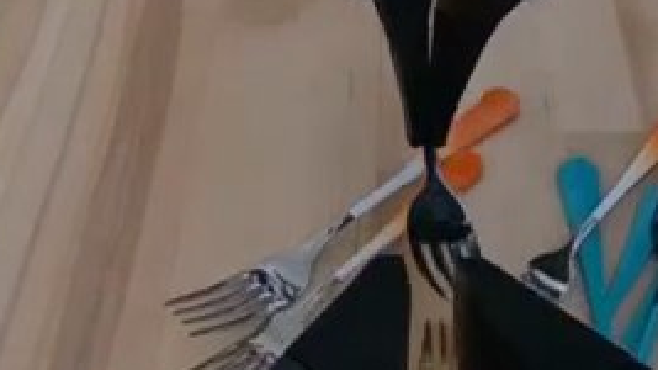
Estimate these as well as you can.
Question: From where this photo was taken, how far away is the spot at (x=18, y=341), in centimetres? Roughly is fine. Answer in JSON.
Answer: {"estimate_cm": 35}

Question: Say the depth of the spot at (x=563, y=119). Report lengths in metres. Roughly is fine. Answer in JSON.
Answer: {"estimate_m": 0.40}

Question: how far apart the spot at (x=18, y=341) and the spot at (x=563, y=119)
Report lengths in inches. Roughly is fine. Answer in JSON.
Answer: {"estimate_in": 11}

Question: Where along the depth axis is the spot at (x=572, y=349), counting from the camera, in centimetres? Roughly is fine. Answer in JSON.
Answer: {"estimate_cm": 8}

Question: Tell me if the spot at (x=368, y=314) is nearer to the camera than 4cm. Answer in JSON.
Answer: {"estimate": false}

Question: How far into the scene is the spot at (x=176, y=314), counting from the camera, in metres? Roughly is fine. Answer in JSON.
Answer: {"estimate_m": 0.35}

